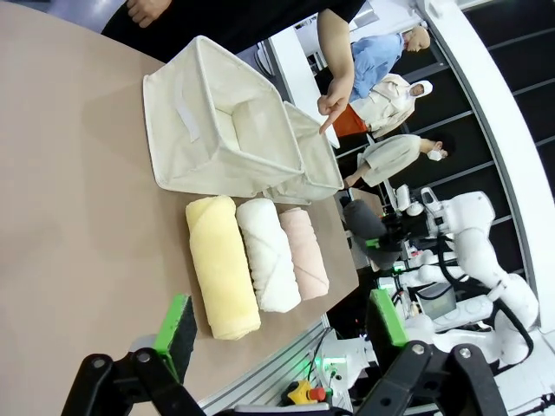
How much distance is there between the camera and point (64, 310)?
26.4 centimetres

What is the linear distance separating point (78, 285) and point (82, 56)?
337 millimetres

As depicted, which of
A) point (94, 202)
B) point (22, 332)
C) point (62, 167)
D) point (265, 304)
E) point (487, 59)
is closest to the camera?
point (22, 332)

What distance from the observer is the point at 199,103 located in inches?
16.64

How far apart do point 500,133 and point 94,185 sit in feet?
14.528

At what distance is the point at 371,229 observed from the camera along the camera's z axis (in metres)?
0.791

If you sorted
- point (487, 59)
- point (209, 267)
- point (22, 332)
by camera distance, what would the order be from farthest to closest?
point (487, 59)
point (209, 267)
point (22, 332)

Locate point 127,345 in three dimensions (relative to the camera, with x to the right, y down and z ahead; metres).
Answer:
(-0.175, 0.155, 0.318)

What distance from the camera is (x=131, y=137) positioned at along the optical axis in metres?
0.432

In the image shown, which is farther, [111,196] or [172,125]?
[172,125]

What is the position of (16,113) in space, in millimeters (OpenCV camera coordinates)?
(-306, -118, 265)

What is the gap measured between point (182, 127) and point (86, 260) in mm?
235

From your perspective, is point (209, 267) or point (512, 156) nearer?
point (209, 267)

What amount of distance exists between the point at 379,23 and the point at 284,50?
337.2 centimetres

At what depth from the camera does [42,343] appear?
22.7 cm

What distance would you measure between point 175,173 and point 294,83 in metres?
1.071

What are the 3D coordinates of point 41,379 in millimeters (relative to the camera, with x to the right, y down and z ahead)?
(-227, 160, 210)

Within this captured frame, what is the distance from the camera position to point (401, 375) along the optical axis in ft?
0.257

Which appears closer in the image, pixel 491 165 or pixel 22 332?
pixel 22 332

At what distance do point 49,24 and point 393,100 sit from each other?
307.3 centimetres

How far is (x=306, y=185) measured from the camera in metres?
0.710

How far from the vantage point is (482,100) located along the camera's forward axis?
3.352 meters

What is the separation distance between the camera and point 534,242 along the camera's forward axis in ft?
10.314
